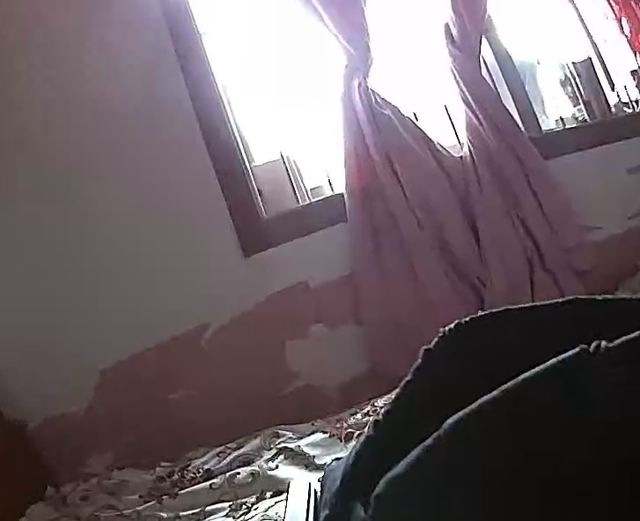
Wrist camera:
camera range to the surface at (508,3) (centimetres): 146.6
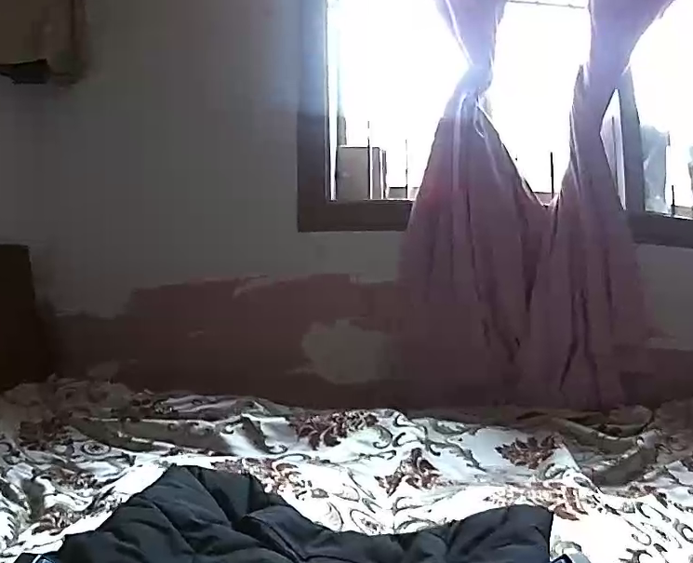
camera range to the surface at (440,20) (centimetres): 139.2
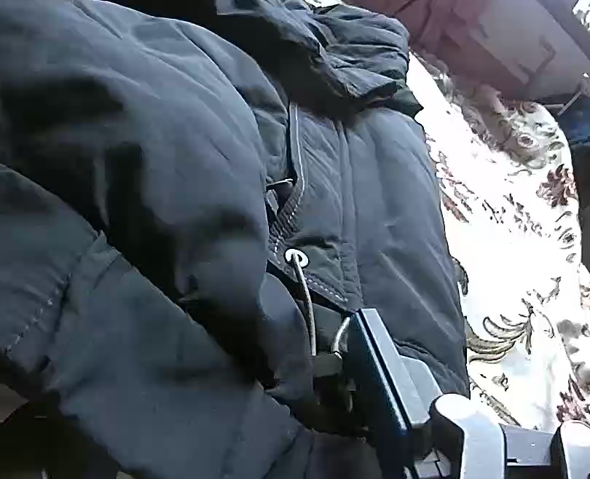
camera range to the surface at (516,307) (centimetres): 29.5
